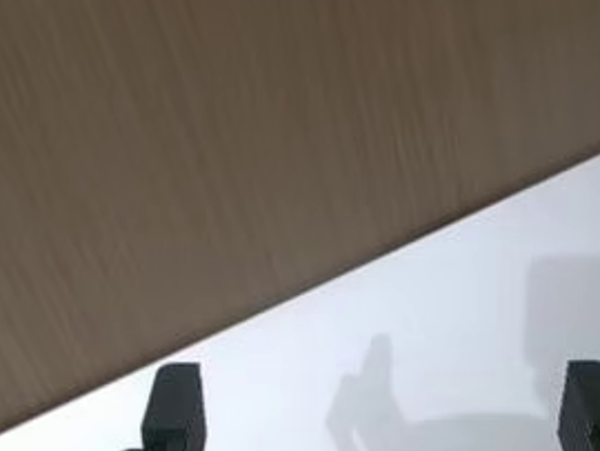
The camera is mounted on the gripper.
Operator: So how far away from us is the spot at pixel 347,343 in this picture?
Robot: 40cm.
Operator: How much distance separates the camera from the spot at pixel 236,138?
Robot: 39cm.
Operator: So is the spot at pixel 236,445 further from the camera than 20cm, would you say?
Robot: Yes.
Operator: how far between the spot at pixel 36,196 and the spot at pixel 210,225
Robot: 8cm.
Operator: Between the spot at pixel 236,445 and the spot at pixel 387,383, how far is it?
Robot: 7cm.
